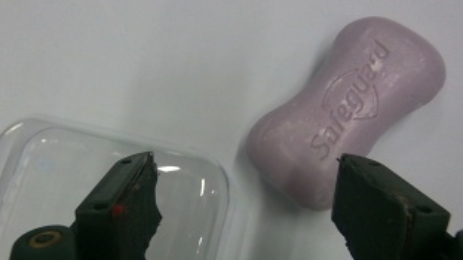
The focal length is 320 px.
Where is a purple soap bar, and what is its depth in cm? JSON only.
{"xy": [382, 76], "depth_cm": 13.2}
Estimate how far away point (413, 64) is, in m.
0.132
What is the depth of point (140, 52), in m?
0.191
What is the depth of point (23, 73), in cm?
20.2
